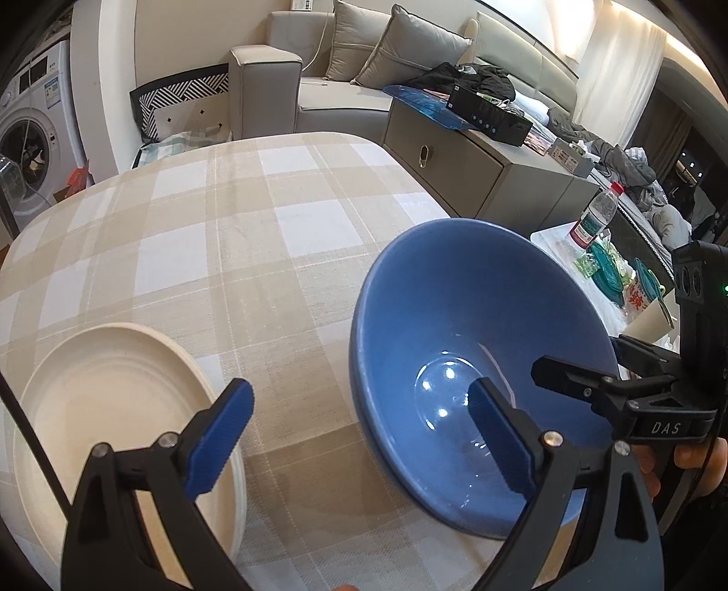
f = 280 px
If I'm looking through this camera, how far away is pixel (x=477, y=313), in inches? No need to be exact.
7
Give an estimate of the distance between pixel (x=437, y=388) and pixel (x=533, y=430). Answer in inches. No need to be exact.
4
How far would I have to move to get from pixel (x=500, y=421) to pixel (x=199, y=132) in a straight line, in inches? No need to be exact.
65
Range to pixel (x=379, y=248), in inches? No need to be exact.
11
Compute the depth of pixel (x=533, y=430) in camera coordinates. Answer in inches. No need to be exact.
3
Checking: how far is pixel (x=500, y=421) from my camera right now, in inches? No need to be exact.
3
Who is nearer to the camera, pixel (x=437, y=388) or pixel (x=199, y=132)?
pixel (x=437, y=388)
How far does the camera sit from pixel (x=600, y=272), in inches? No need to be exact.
21
